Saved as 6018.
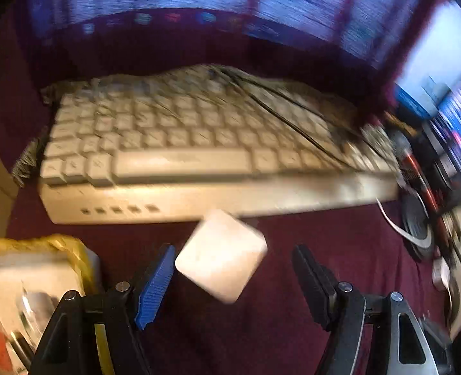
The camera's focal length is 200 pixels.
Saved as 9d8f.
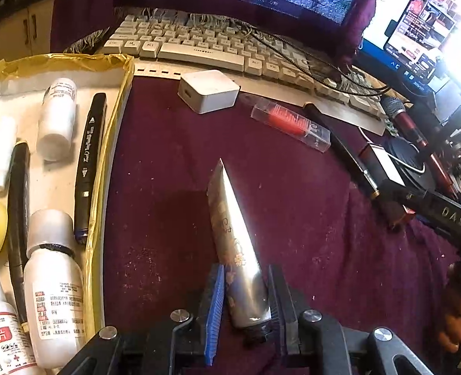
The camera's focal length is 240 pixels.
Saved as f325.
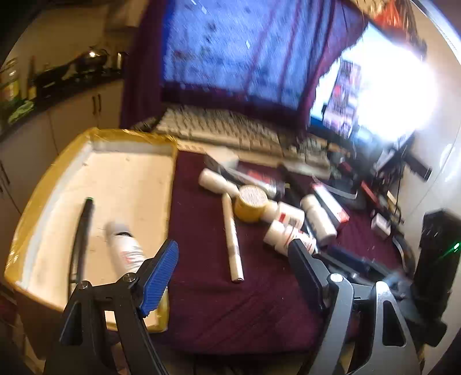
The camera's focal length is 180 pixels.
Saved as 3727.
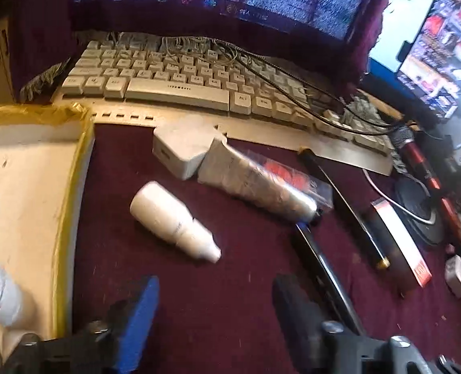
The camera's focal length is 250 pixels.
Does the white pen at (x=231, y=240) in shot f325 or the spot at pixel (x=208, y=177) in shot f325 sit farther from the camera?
the spot at pixel (x=208, y=177) in shot f325
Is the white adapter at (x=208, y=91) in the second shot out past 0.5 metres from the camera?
no
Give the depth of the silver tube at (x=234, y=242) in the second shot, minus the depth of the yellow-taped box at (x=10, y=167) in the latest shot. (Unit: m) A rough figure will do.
-0.02 metres
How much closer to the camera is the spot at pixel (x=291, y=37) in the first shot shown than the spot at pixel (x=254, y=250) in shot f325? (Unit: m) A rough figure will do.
0.06 metres
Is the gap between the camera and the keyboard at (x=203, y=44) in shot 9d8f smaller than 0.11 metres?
no
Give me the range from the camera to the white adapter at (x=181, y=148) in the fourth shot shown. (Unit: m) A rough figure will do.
0.18 metres
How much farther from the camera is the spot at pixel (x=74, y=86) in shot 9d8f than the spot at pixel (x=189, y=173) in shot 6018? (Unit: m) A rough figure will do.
0.02 metres
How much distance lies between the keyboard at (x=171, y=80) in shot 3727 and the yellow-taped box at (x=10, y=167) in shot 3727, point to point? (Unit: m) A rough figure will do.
0.18 metres
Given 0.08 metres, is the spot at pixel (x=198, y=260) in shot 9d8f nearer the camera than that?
no
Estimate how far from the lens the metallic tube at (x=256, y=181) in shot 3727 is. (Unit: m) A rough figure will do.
0.19 metres
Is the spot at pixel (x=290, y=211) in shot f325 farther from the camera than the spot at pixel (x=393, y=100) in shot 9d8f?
no
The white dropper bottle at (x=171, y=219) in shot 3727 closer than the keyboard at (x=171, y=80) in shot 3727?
yes
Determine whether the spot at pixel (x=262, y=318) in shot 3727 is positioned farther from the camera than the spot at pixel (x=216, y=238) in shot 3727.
no
